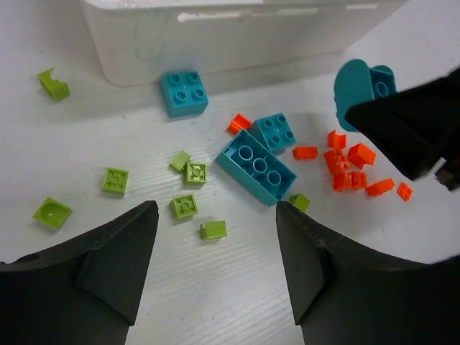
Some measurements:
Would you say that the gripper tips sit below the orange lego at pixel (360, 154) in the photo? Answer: yes
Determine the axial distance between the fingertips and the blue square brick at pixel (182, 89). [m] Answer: about 0.122m
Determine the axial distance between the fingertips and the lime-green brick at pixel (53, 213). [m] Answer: about 0.016m
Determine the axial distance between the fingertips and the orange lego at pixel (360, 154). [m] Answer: about 0.118m
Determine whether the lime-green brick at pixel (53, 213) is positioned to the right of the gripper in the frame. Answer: no
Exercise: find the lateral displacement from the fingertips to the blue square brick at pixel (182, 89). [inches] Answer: 1.4in left
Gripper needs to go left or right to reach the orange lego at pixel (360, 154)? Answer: right
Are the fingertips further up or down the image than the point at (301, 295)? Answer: up
